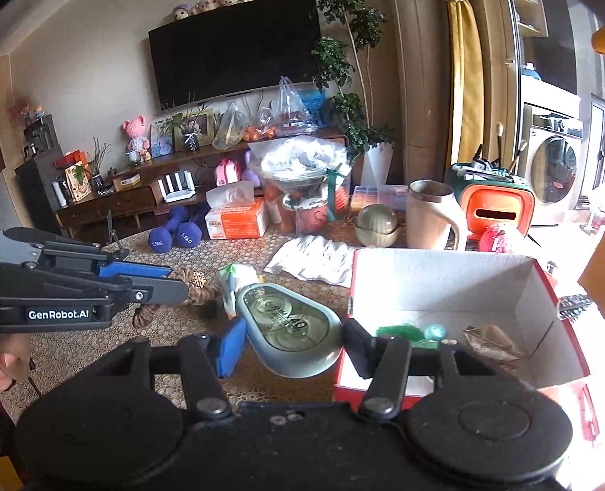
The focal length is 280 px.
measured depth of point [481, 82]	1.13 metres.
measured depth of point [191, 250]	0.65 metres.
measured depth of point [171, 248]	0.67 metres.
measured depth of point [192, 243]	0.64 metres.
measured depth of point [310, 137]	0.60 metres.
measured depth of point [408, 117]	1.58 metres.
